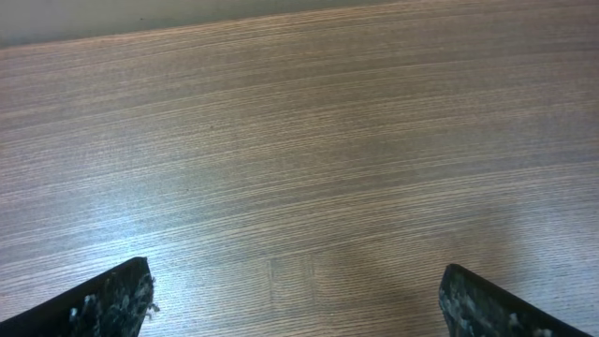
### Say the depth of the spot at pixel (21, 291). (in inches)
10.6 inches

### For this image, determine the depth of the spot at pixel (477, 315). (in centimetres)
7.7 centimetres

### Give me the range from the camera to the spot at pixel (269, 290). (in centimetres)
26.6 centimetres

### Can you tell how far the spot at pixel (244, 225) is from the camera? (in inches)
11.2 inches

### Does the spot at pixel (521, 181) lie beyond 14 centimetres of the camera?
Yes

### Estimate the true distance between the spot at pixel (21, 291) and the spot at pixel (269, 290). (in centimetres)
22.3 centimetres

